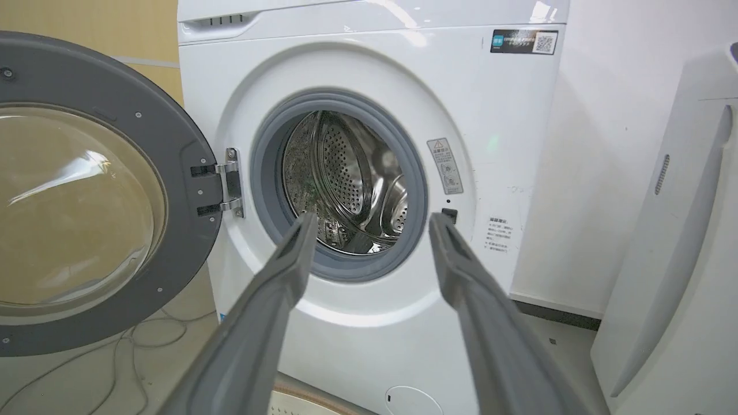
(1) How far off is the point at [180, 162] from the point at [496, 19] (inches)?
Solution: They're about 19.9 in apart.
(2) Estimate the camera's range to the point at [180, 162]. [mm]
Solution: It's 469 mm away.
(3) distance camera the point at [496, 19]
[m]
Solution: It's roughly 0.312 m from the lens.
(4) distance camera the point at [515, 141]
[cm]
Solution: Its depth is about 33.7 cm.
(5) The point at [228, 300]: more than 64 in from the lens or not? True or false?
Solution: false
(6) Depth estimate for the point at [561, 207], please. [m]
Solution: Approximately 0.780 m.
